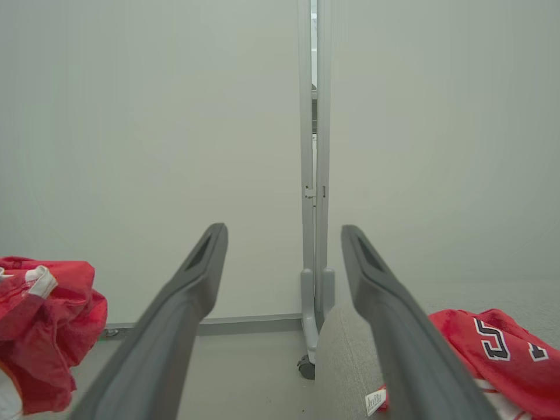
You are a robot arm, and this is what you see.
<question>What's the distance from my viewpoint to the spot at pixel column 338, row 300, in centimeters?</question>
<answer>89.8 cm</answer>
<question>How far back from the spot at pixel column 524, row 295 is the spot at pixel column 318, row 205 along the optical axis, in centimeters?</question>
<answer>36.1 cm</answer>
<question>For this image, is the spot at pixel column 517, row 150 less than 60 cm away from the camera? Reply YES or NO.</question>
<answer>NO</answer>
<question>Can you tell me which is farther away, the spot at pixel column 462, row 245 or the spot at pixel column 114, row 76?</question>
<answer>the spot at pixel column 462, row 245</answer>
<question>Along the viewing direction, how far away is the spot at pixel column 336, row 133, in centimeters?</question>
<answer>79.7 cm</answer>
<question>Checking: how far is the spot at pixel column 338, row 300 from the spot at pixel column 517, row 150, in centimeters?</question>
<answer>68.8 cm</answer>
<question>If you stretched a string from the spot at pixel column 336, row 133 straight to the spot at pixel column 318, row 205, how long would it be, in centimeters?</question>
<answer>21.2 cm</answer>
